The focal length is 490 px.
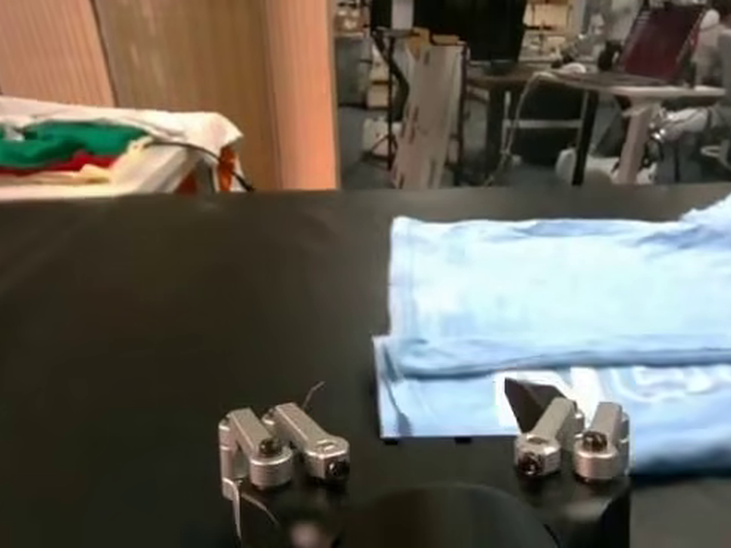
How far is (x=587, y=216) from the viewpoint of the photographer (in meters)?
0.509

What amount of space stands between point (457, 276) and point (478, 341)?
9.5 centimetres

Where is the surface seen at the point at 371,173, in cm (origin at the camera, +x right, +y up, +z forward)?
(4.8, 71.1, 347.7)

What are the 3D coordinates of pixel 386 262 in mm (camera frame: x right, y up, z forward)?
(19, 10, 420)

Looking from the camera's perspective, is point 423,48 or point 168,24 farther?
point 423,48

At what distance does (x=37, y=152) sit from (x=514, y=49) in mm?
2921

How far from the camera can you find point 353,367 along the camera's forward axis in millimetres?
300

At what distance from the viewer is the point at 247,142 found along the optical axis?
72.33 inches

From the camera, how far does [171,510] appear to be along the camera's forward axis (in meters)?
0.218

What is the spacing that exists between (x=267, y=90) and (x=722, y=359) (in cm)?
176.1

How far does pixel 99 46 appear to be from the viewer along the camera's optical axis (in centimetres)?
150.2

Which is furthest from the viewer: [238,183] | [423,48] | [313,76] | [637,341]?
[423,48]

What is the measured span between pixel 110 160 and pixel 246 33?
1194mm

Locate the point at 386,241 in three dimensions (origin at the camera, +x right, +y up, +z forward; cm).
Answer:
(2.0, 3.0, 45.7)

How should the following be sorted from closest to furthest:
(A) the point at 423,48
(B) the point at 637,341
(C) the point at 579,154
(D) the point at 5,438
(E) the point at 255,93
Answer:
(D) the point at 5,438 < (B) the point at 637,341 < (E) the point at 255,93 < (C) the point at 579,154 < (A) the point at 423,48

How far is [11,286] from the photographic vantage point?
39.5 centimetres

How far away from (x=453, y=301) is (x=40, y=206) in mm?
464

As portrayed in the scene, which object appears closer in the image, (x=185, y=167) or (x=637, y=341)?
(x=637, y=341)

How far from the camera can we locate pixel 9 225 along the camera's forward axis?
50.3 centimetres

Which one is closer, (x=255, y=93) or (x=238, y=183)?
(x=238, y=183)

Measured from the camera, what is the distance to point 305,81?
150.1 cm

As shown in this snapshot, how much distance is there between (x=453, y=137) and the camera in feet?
7.657

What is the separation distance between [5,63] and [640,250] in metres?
2.017
